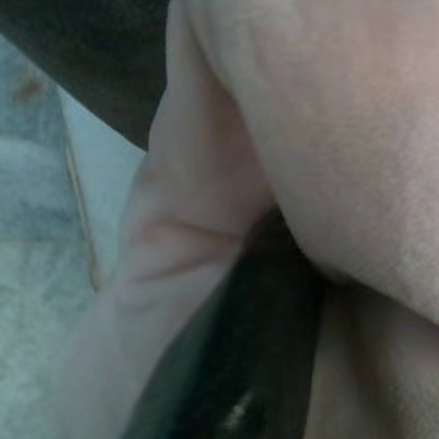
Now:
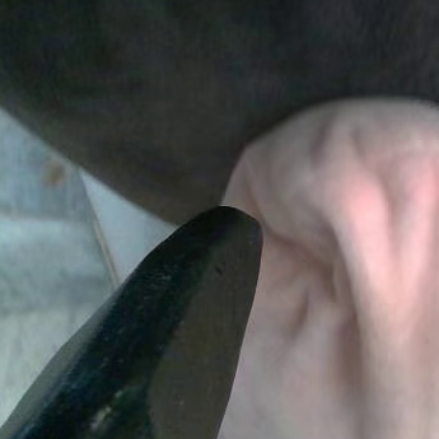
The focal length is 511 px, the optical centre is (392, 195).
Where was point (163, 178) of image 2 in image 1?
[99, 44]
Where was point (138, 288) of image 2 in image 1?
on the gripper
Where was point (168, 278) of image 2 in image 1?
on the gripper
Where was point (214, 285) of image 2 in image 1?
on the gripper
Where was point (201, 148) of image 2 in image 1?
out of view
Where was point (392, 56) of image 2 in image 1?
out of view
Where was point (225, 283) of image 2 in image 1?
on the gripper
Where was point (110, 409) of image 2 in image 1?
on the gripper
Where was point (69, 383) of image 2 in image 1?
on the gripper
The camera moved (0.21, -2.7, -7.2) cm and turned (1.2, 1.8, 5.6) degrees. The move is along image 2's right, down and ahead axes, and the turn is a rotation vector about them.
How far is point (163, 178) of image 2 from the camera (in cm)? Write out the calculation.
In image 1: (99, 44)
Lens distortion: small
Corrected for the turn = (99, 44) rotated by (-1.2, -1.8, -5.6) degrees = (66, 83)
Disparity in x = 66 - 163 = -97 px
Pixels from centre = 66 - 392 = -326 px
Depth = (focal length × move right - pixels from centre × move ahead) / disparity = (511 × 0.21 - (-326) × (-7.2)) / (-97) = (107.31 - 2347.2) / (-97) = -2239.89 / (-97) = 23.1 cm
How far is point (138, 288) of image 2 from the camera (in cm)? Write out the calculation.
In image 1: it moves with the camera, so can't triangulate
Depth ≈ 6.7 cm
